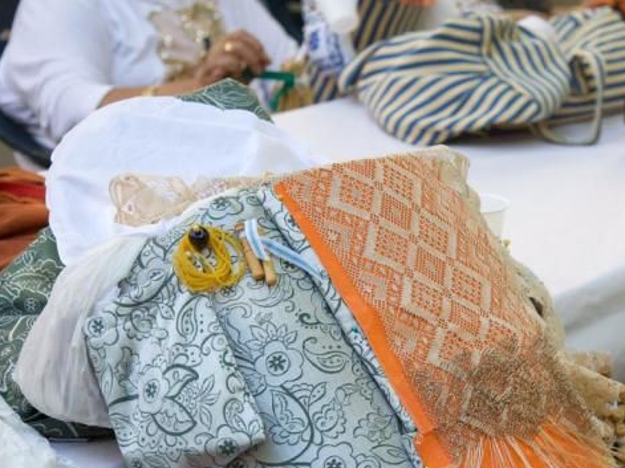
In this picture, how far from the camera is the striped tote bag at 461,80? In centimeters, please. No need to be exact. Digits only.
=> 266
